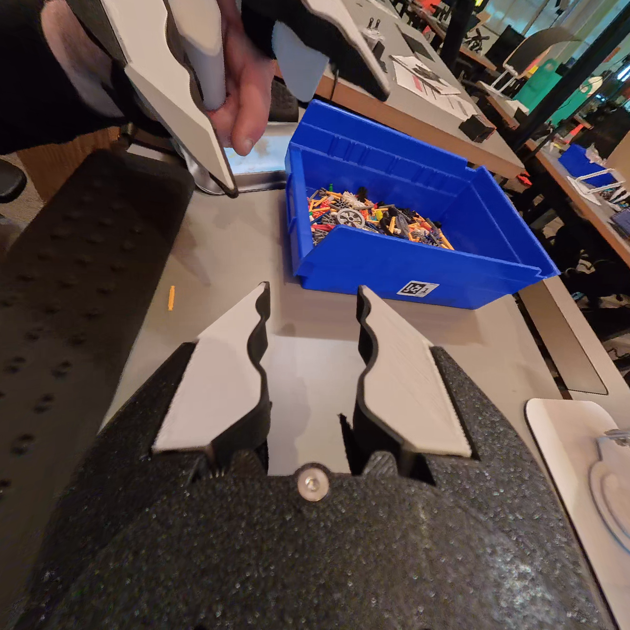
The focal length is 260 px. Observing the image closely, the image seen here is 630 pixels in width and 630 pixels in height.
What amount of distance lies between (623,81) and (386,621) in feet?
19.89

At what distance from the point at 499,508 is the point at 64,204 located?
13.01 inches

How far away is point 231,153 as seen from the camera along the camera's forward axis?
33.9cm

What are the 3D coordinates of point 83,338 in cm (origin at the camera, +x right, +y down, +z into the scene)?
(-15.8, 1.6, 18.1)

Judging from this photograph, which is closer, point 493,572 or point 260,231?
point 493,572

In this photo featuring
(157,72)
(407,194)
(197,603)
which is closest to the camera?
(197,603)

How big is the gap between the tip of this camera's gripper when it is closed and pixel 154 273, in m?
0.16

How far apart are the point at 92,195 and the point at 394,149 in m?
0.35

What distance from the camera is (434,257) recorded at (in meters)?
0.25

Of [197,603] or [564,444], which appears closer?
[197,603]

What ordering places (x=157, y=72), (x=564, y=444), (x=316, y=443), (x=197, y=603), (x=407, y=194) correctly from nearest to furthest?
1. (x=197, y=603)
2. (x=157, y=72)
3. (x=316, y=443)
4. (x=564, y=444)
5. (x=407, y=194)

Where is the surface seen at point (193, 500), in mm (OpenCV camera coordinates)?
(-22, 34, 49)

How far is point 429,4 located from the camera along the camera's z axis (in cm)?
385.8

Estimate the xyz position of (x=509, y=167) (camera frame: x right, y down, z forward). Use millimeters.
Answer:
(464, -352, 630)

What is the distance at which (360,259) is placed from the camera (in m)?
0.25

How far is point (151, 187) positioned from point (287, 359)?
22.1 centimetres

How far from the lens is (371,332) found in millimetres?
100

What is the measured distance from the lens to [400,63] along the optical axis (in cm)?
75.0

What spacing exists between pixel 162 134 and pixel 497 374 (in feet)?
1.37

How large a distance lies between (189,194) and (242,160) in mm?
93

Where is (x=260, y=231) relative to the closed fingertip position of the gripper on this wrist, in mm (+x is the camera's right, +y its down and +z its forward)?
(-66, -86, 164)

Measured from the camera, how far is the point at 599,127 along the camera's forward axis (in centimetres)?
201.0

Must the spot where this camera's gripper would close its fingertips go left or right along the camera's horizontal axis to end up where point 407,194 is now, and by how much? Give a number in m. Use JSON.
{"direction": "right", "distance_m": 0.146}

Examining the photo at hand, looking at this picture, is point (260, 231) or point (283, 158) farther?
point (283, 158)

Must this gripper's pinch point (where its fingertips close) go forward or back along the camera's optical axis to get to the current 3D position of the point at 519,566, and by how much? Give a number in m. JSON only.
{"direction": "back", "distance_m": 0.111}

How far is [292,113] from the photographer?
41.6 centimetres

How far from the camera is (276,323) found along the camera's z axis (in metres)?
0.26
